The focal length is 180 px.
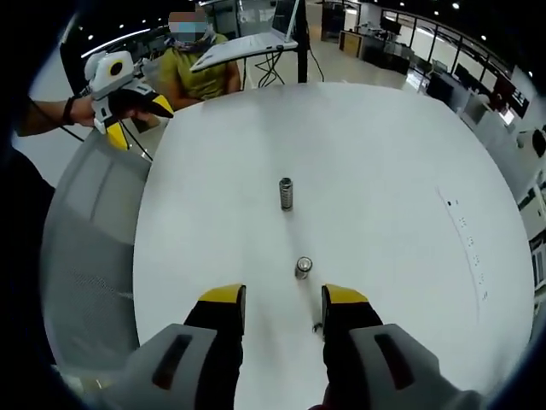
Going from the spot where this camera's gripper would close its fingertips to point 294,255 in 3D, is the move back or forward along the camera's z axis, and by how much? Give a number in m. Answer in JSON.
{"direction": "forward", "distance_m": 0.092}

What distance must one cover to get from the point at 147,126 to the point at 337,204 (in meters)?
2.707

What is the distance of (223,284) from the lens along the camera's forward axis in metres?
0.202

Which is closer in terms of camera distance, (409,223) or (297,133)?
(409,223)

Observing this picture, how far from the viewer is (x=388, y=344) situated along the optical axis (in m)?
0.044

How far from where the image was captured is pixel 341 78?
2200 millimetres

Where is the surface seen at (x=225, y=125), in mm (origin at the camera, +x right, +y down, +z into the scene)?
(-123, -187, 360)

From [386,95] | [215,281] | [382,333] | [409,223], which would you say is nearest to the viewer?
[382,333]

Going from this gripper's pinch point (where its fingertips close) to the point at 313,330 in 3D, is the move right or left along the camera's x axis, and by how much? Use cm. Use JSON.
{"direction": "right", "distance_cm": 3.4}

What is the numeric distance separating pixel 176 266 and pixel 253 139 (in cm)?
25.9

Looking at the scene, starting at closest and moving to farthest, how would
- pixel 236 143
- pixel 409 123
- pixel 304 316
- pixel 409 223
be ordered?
1. pixel 304 316
2. pixel 409 223
3. pixel 236 143
4. pixel 409 123

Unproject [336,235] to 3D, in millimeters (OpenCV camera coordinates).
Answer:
(73, 35, 228)

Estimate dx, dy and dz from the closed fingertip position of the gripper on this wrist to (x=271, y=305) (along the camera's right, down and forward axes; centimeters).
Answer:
(-1.4, 5.0, 6.3)

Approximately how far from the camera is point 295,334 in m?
0.170

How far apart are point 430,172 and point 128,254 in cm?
62.4

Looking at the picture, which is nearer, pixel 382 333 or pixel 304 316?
pixel 382 333

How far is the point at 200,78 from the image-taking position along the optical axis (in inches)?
26.31

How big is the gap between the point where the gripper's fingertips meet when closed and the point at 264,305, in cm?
8.4

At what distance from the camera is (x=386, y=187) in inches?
10.28

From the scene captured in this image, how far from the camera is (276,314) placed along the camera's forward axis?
183mm

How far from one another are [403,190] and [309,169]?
0.553 ft

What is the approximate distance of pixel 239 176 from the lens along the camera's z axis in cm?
28.3

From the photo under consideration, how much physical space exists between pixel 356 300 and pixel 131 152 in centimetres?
45.6

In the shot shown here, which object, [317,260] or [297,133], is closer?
[317,260]

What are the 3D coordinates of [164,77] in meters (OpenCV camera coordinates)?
(-0.571, -0.644, 0.567)

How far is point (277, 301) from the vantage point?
191mm

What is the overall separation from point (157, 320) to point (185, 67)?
0.960 metres
